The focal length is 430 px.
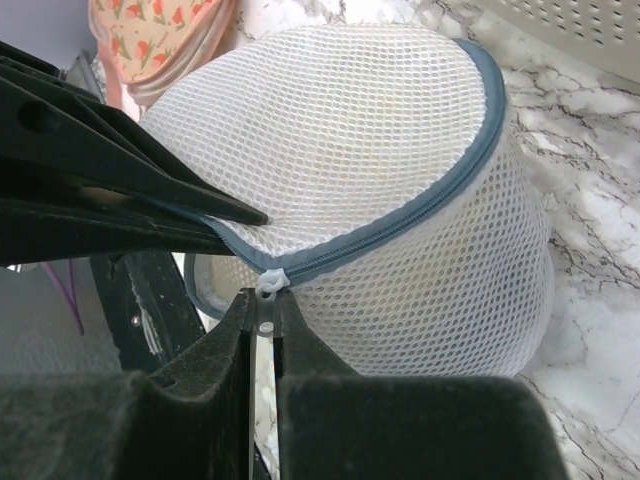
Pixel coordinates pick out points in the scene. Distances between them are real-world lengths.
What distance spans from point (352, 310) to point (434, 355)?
1.65 inches

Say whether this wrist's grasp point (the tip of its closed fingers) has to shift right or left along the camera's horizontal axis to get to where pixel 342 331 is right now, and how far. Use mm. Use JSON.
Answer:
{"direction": "right", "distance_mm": 26}

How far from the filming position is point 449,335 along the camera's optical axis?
0.17 meters

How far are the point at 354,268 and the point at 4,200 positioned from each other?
0.350 ft

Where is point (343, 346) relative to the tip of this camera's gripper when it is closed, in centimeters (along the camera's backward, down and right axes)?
(-1.4, 2.0, 2.7)

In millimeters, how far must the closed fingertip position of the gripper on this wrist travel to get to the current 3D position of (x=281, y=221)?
27

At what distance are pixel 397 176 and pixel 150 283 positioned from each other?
0.37 metres

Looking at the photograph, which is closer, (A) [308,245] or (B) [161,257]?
(A) [308,245]

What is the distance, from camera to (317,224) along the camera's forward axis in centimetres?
15.1

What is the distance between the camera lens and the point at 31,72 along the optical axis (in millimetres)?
129

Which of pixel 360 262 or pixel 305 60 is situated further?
pixel 305 60

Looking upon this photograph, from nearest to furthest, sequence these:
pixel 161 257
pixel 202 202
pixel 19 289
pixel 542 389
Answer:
1. pixel 202 202
2. pixel 542 389
3. pixel 161 257
4. pixel 19 289

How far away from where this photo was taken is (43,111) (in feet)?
0.34

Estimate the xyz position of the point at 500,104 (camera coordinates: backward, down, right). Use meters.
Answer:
(-0.169, -0.051, 0.068)

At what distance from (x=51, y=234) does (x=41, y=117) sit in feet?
0.10

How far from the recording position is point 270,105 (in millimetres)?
185

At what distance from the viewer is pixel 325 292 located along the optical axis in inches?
5.97

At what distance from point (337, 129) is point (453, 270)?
0.07 meters

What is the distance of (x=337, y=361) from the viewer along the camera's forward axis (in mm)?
84

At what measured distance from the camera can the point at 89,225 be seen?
0.12 metres

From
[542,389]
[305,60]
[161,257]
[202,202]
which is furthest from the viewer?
[161,257]

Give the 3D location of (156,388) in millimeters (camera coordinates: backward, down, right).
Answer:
(-37, 13, -15)

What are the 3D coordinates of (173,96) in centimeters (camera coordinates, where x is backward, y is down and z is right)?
(-19.5, -6.6, -6.8)

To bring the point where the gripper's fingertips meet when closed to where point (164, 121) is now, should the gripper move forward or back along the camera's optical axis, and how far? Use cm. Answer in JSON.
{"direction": "forward", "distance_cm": 3.6}

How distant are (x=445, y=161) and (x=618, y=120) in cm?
15.7

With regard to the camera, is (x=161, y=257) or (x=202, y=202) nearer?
(x=202, y=202)

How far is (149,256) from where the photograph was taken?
464 millimetres
